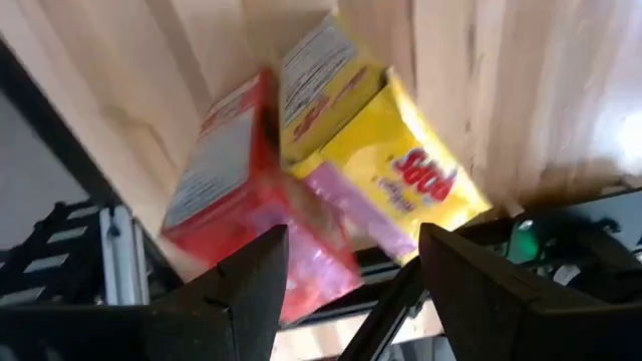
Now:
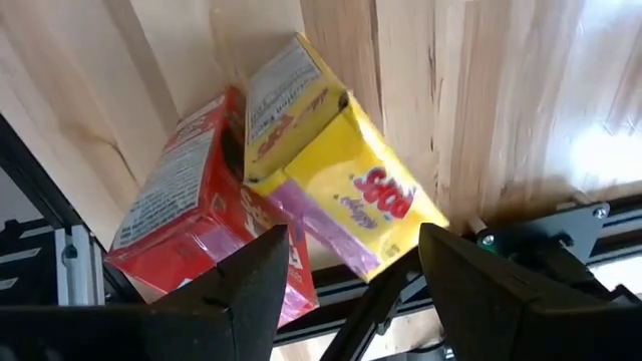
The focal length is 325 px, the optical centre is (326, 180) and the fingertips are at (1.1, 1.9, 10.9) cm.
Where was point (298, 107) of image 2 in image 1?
[335, 86]
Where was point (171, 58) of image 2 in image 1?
[203, 38]
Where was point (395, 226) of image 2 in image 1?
[434, 208]
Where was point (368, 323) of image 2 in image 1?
[400, 307]
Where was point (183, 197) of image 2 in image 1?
[226, 177]
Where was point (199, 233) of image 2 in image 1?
[245, 211]
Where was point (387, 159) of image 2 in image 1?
[428, 140]
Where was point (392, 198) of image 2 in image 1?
[433, 180]
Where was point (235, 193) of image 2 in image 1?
[278, 172]
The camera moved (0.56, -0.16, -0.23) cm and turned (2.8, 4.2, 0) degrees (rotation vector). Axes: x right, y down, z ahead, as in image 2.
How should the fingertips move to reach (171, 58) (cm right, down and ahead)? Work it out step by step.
Same point in image 1: (203, 38)
Lens distortion: small
Corrected for the turn = (203, 38) rotated by (-2.8, -4.2, 0) degrees = (178, 53)
Shift in x = 178 - 171 = 7 px, too small to triangulate
Depth by eye: about 18.3 cm
Right of the camera = (x - centre x) * depth / focal length = (171 - 326) * 18.3 / 325 = -8.7 cm
Down from the camera = (y - centre y) * depth / focal length = (58 - 180) * 18.3 / 325 = -6.9 cm
From the fingertips = (right, down, depth) - fingertips = (-8.7, -6.9, 18.3) - (1.1, 1.9, 10.9) = (-9.8, -8.8, 7.4) cm
Between the fingers? no
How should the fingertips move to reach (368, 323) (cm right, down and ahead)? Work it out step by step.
Same point in image 1: (400, 307)
Lens distortion: small
Corrected for the turn = (400, 307) rotated by (-2.8, -4.2, 0) degrees = (377, 324)
Shift in x = 377 - 368 = 9 px, too small to triangulate
Depth by eye: about 24.2 cm
Right of the camera = (x - centre x) * depth / focal length = (368 - 326) * 24.2 / 325 = 3.1 cm
Down from the camera = (y - centre y) * depth / focal length = (323 - 180) * 24.2 / 325 = 10.6 cm
From the fingertips = (right, down, depth) - fingertips = (3.1, 10.6, 24.2) - (1.1, 1.9, 10.9) = (2.0, 8.7, 13.3) cm
Between the fingers? no
